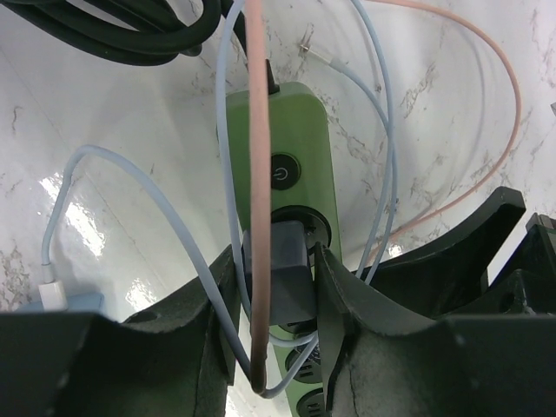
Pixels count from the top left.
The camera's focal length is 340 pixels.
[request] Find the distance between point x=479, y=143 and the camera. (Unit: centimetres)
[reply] 26
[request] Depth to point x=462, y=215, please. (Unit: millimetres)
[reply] 277
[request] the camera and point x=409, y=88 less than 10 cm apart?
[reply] no
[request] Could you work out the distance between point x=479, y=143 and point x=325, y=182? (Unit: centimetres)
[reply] 18
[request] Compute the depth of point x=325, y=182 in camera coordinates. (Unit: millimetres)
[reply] 153
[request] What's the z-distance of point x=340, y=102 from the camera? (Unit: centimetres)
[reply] 21
